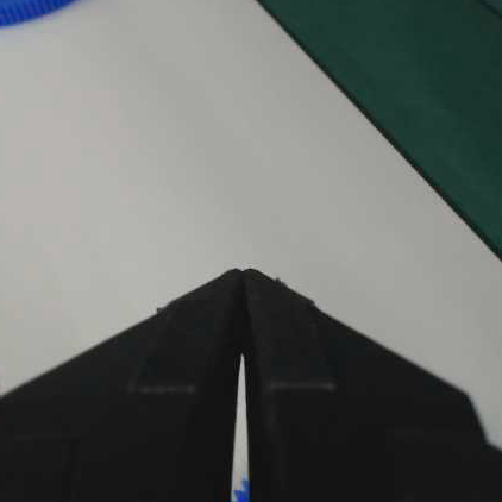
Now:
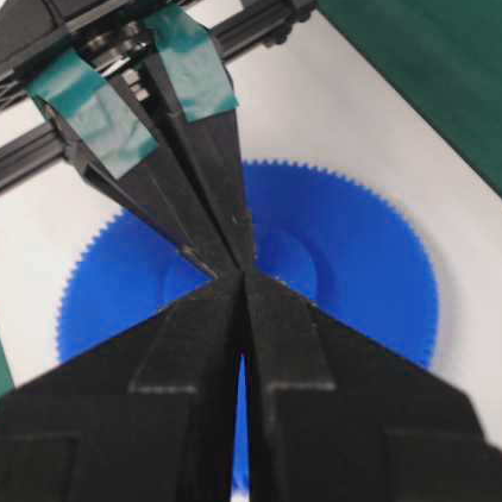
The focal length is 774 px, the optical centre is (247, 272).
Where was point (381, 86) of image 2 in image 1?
[373, 134]
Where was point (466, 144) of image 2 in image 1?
[455, 193]
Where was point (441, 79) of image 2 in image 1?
[431, 128]
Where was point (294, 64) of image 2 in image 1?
[288, 111]
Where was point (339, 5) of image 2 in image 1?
[333, 53]
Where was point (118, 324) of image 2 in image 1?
hidden
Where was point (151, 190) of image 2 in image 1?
moved
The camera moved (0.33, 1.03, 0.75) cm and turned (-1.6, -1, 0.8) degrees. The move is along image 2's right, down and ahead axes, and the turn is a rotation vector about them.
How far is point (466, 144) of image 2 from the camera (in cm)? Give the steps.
Same point in image 1: (455, 193)
Lens distortion: small
With the camera's turn undone = (455, 193) rotated by (1.6, 1, -0.8) degrees = (469, 168)
Parallax in y = 168 - 144 = 24 px
Pixels from centre = 168 - 272 = -104 px
Depth = (focal length × move down - pixels from centre × move ahead) / parallax = (774 × 1.03 - (-104) × 0.75) / 24 = (797.22 - (-78)) / 24 = 875.22 / 24 = 36.5 cm
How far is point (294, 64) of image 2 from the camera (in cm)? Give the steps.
Same point in image 1: (288, 111)
Lens distortion: small
With the camera's turn undone = (288, 111) rotated by (1.6, 1, -0.8) degrees = (299, 87)
Parallax in y = 87 - 64 = 23 px
Pixels from centre = 87 - 272 = -185 px
Depth = (focal length × move down - pixels from centre × move ahead) / parallax = (774 × 1.03 - (-185) × 0.75) / 23 = (797.22 - (-138.75)) / 23 = 935.97 / 23 = 40.7 cm
